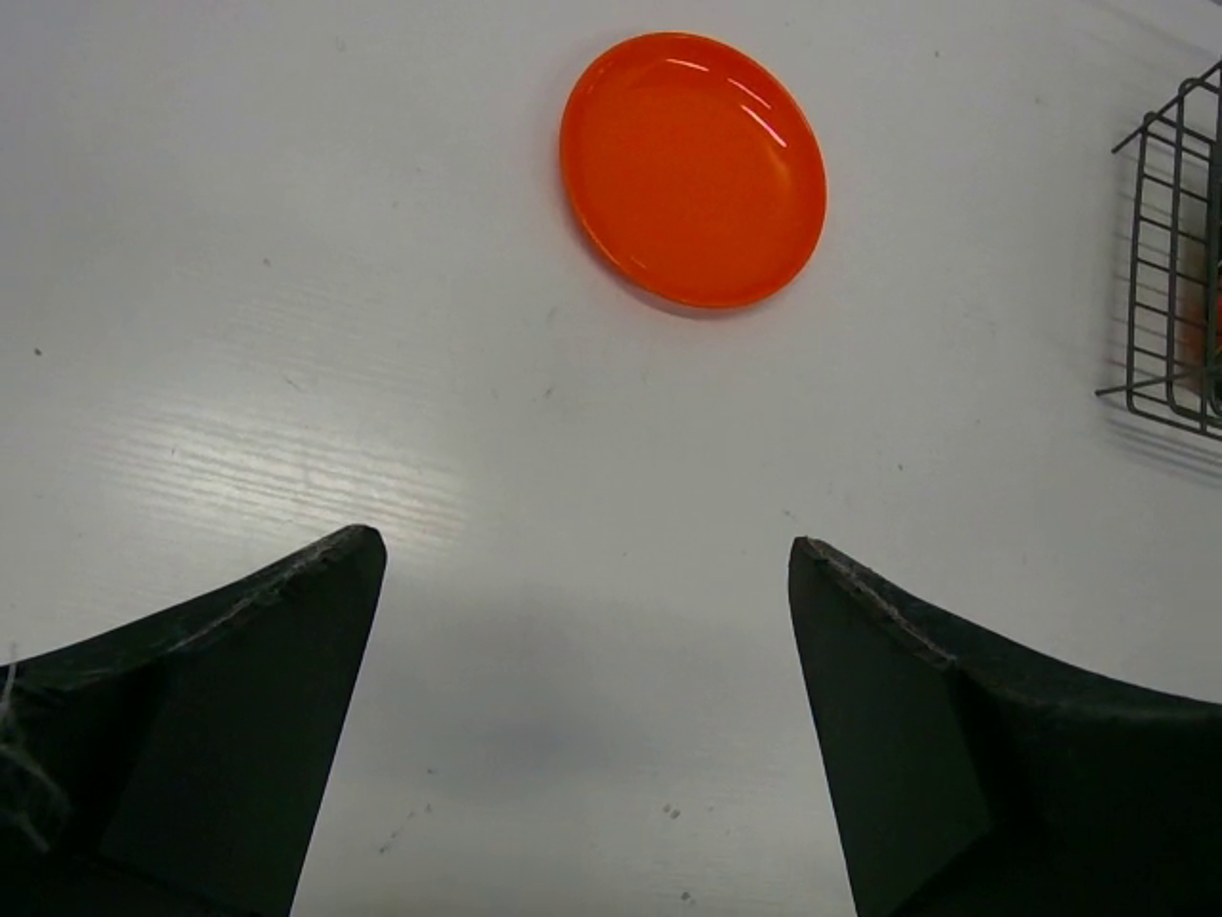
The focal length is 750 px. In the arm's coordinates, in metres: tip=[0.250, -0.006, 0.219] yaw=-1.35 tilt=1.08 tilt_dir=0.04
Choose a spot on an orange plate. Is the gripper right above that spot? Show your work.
Orange plate: pixel (690, 151)
Spot straight below the gripper: (459, 573)
Error right in the picture ≈ 0.112 m
Error up in the picture ≈ 0.225 m
Picture right, in the arm's axes = (cos(yaw), sin(yaw)) = (cos(-1.35), sin(-1.35)) = (0.219, -0.976)
Picture up, in the arm's axes = (-sin(yaw), cos(yaw)) = (0.976, 0.219)
Move = error right * picture right + error up * picture up = 0.112 * (0.219, -0.976) + 0.225 * (0.976, 0.219) = (0.244, -0.060) m
Target = tip + move = (0.250, -0.006) + (0.244, -0.060) = (0.494, -0.066) m
Length of the move = sqrt(0.244^2 + (-0.060)^2) = 0.251 m
Lined up (within 0.02 m)? 0.251 >= 0.02, so no
